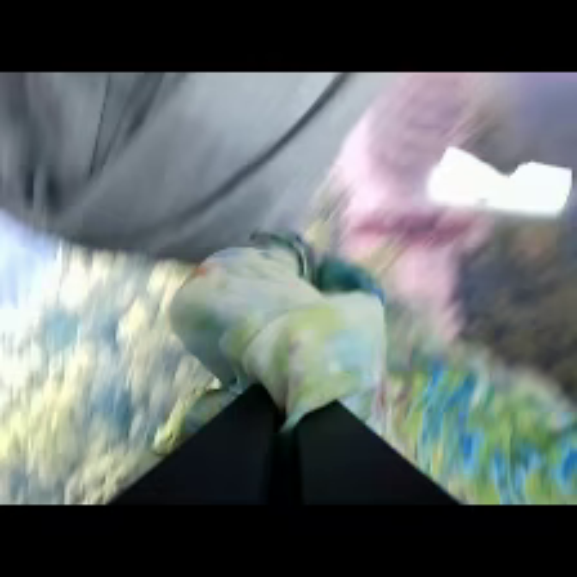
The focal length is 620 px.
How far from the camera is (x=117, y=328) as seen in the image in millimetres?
340

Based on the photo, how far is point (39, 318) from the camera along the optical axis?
320 mm

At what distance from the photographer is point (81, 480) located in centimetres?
33.5

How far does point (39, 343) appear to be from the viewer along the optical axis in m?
0.32

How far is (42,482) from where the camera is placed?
32.5 cm

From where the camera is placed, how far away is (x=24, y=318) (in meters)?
0.32

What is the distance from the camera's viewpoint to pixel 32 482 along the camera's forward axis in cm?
32.2

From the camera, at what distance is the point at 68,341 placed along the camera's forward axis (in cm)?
32.8
